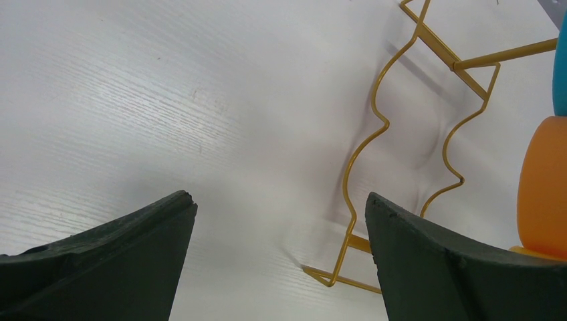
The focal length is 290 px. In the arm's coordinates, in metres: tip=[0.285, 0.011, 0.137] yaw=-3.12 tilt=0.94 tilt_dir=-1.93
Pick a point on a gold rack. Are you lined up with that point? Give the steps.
Gold rack: at (353, 242)
Spot straight below the gripper: (218, 176)
Offset right in the picture: about 0.159 m
Offset up in the picture: about -0.083 m
Picture right, in the arm's axes = (cos(yaw), sin(yaw)) = (cos(-3.12), sin(-3.12)) = (-1.000, -0.022)
Picture up, in the arm's axes = (-sin(yaw), cos(yaw)) = (0.022, -1.000)
Move = offset right * picture right + offset up * picture up = 0.159 * (-1.000, -0.022) + (-0.083) * (0.022, -1.000) = (-0.161, 0.080) m
Goal = tip + move = (0.285, 0.011) + (-0.161, 0.080) = (0.124, 0.091) m
Distance to move = sqrt((-0.161)^2 + 0.080^2) = 0.180 m
Lined up (within 0.02 m)? 0.180 >= 0.02, so no
